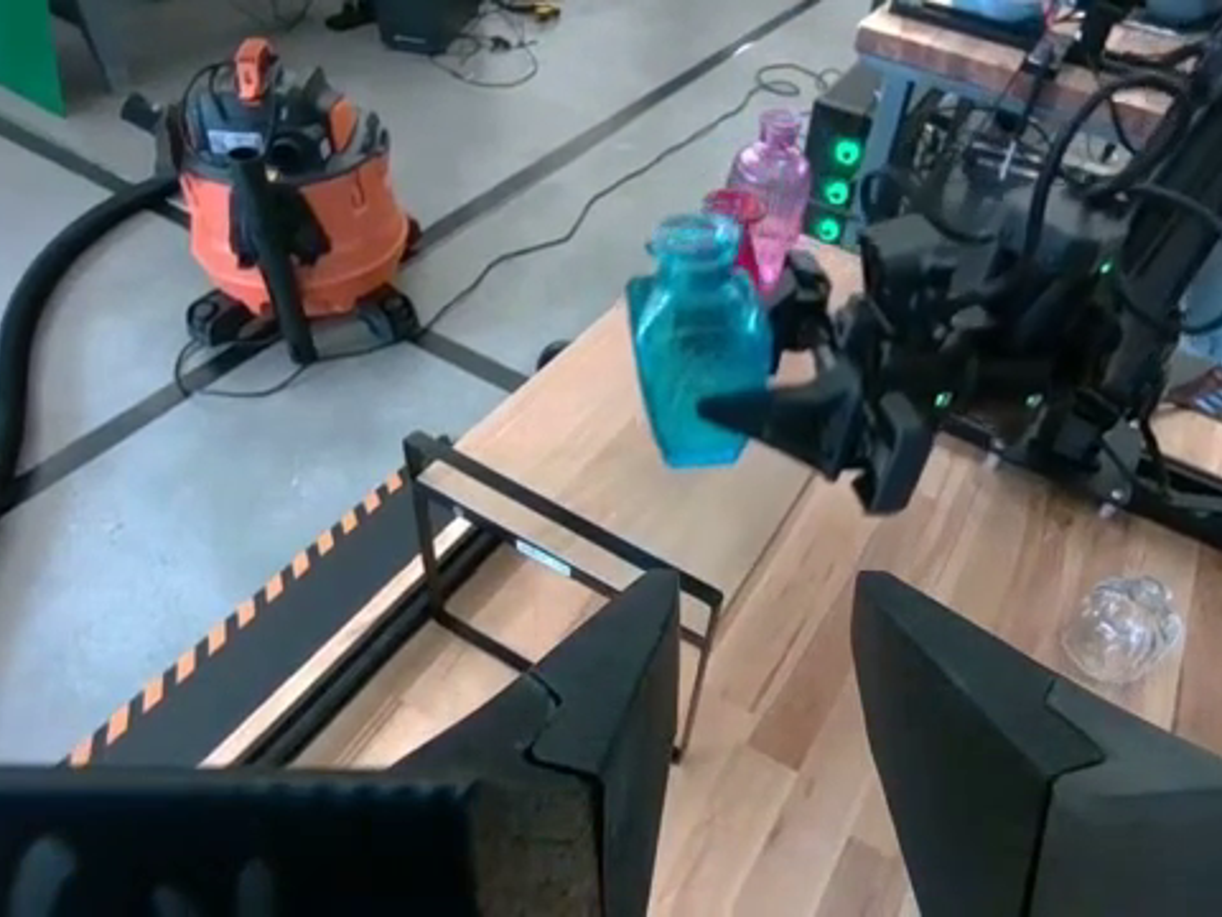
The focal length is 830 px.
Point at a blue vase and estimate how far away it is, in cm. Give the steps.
Pixel: (701, 329)
Edges: (684, 218), (720, 465)
Span in pixels = sqrt((720 - 684)^2 + (465 - 218)^2) = 250 px
Physical span: about 13.0 cm
Distance = focal length * physical span / span in pixels = 830 * 13.0 / 250 = 43.2 cm
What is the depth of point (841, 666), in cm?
60.1
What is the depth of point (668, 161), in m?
2.925
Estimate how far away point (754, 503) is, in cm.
50.3
